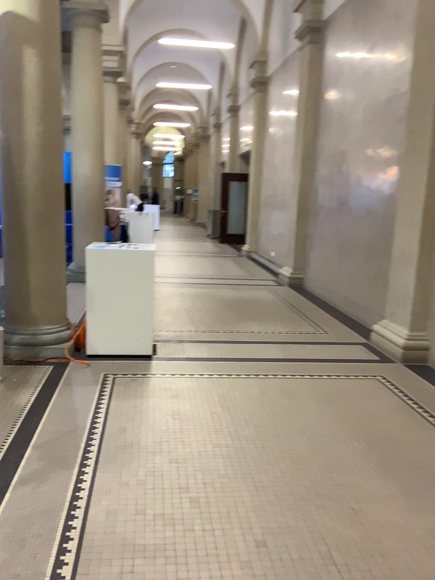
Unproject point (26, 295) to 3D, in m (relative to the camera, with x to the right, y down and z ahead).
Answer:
(-1.67, 0.04, 4.69)

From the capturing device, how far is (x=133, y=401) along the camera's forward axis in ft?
12.8

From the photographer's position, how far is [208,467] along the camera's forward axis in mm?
2994

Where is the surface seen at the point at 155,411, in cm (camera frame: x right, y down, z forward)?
(-43, 85, 374)

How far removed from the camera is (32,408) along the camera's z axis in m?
3.66

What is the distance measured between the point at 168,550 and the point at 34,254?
122 inches

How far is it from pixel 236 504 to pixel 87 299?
2695mm

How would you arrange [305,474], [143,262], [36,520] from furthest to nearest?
[143,262] → [305,474] → [36,520]

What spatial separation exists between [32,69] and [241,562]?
4.03 m

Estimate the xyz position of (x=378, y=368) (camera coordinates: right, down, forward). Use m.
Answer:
(1.46, 0.71, 4.87)

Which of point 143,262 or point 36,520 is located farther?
point 143,262

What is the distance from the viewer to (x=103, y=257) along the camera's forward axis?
4.70 meters

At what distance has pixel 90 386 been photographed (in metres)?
4.14

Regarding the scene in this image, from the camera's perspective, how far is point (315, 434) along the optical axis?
3.49 meters

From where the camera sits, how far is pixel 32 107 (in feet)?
14.6

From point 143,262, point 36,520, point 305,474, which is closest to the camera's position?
point 36,520

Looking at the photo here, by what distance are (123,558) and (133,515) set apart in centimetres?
30

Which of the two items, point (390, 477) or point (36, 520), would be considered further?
point (390, 477)

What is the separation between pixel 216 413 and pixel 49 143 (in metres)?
2.67

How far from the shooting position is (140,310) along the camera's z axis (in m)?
4.84

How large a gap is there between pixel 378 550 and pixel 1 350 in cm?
320

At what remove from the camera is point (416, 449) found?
333 cm
